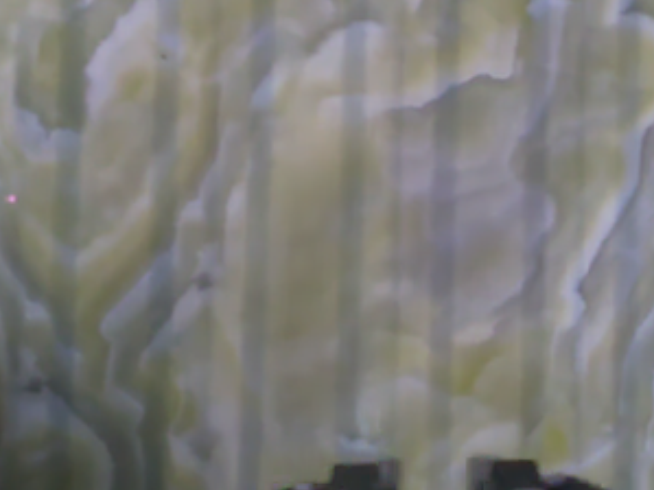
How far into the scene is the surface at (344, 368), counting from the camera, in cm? Approx. 42.1 cm.
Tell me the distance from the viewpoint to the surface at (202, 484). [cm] Approx. 42.6 cm.
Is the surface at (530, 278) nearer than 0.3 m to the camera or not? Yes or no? No.
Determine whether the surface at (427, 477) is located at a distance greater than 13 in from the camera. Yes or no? Yes.
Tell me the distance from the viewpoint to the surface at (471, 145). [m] Approx. 0.415 m.
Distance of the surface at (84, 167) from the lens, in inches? Approx. 16.9 in.
